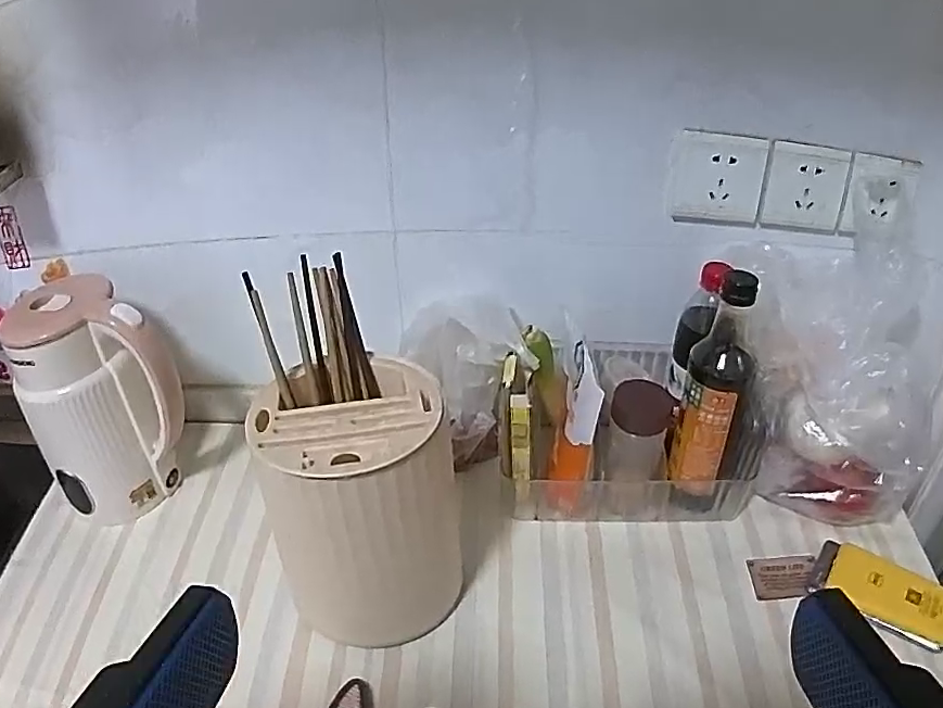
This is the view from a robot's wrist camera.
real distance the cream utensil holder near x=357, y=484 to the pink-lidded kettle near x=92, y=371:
327 millimetres
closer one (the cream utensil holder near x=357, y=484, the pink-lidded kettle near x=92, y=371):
the cream utensil holder
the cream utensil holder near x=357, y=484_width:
140 millimetres
